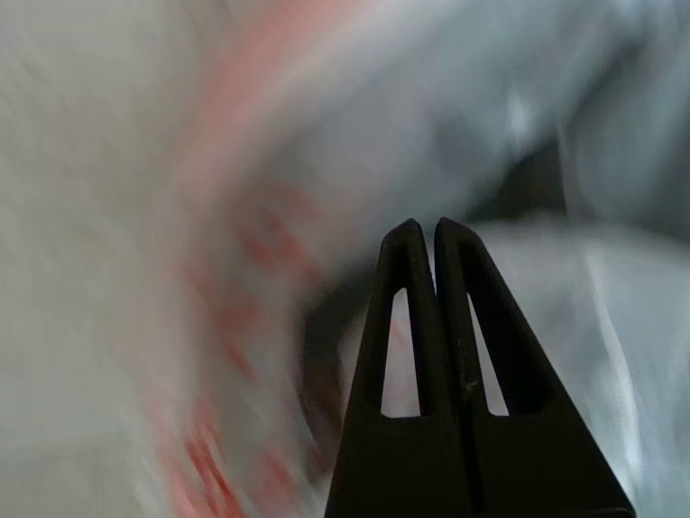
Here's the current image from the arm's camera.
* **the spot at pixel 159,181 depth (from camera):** 16.3 inches
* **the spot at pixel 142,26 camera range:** 15.3 inches
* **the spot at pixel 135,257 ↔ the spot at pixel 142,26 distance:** 6.0 inches
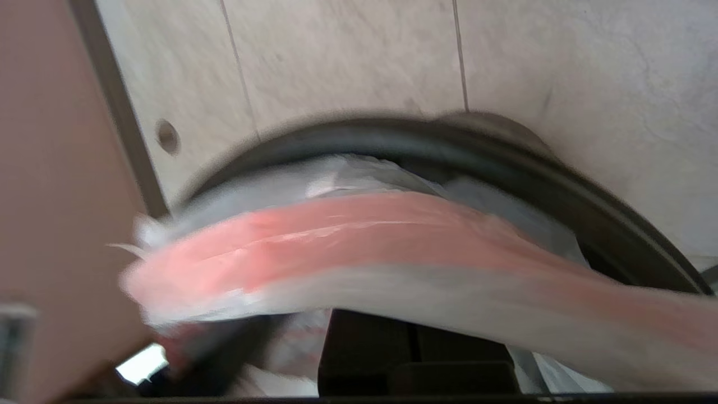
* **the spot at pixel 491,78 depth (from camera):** 13.2 inches
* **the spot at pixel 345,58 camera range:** 15.9 inches
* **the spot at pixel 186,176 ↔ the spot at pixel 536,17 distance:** 23.2 inches
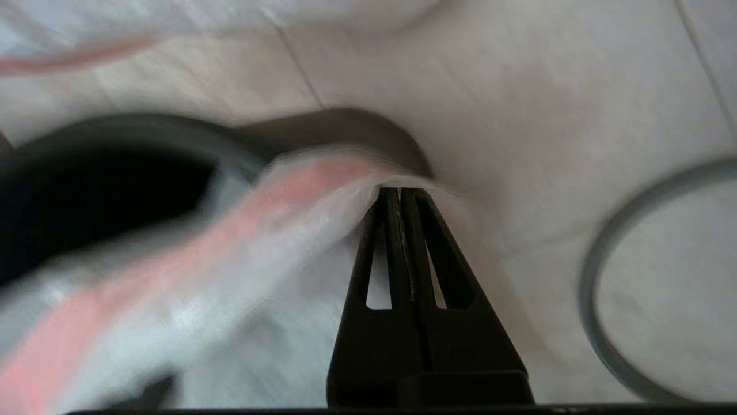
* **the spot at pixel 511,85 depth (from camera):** 12.6 inches
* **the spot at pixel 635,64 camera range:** 10.9 inches
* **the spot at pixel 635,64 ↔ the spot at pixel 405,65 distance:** 7.3 inches
